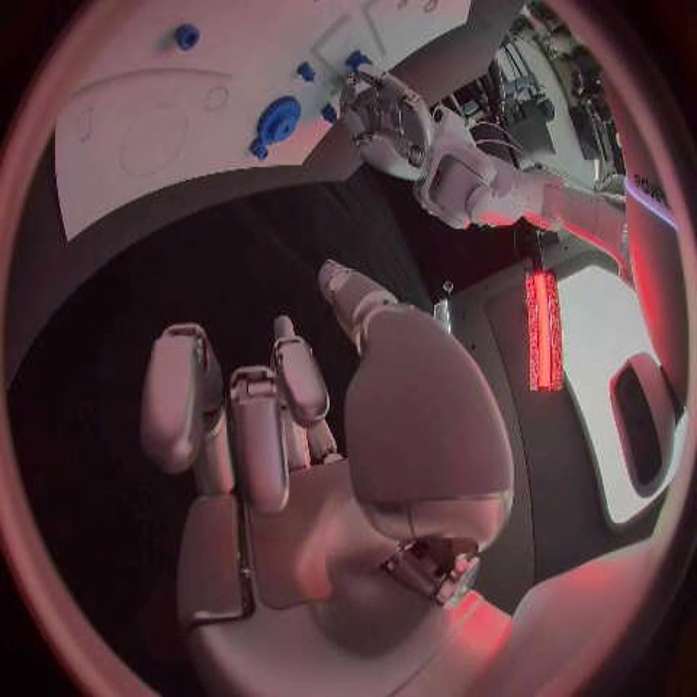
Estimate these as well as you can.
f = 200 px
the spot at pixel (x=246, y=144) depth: 17.9 centimeters
